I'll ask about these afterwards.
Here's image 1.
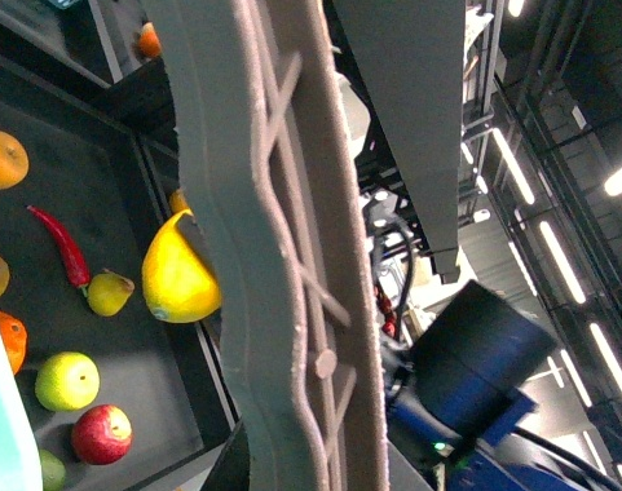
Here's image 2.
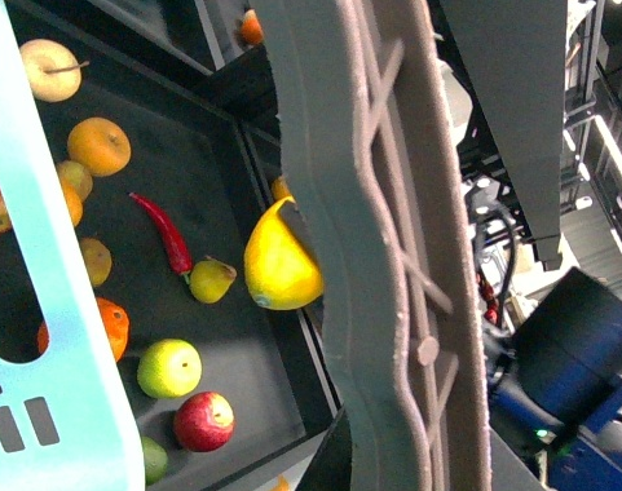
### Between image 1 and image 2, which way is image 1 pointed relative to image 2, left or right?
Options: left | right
right

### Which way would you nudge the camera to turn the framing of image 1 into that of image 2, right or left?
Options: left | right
left

